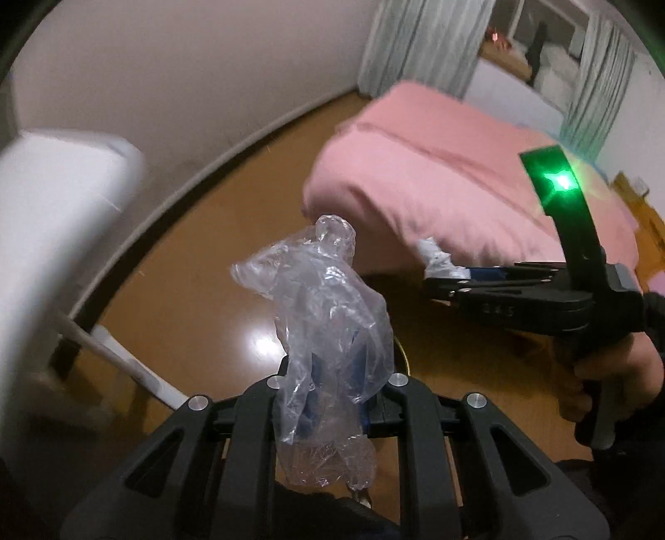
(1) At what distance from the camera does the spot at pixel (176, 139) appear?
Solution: It's roughly 27.5 inches from the lens.
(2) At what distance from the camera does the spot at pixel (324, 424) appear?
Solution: It's roughly 2.9 inches from the lens.
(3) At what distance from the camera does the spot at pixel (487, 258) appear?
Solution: It's roughly 18.9 inches from the lens.
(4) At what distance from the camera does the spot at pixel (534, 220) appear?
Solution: It's roughly 25.5 inches from the lens.
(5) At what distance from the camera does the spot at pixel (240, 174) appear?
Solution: It's roughly 44.8 inches from the lens.
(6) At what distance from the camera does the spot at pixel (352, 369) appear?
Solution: It's roughly 2.9 inches from the lens.
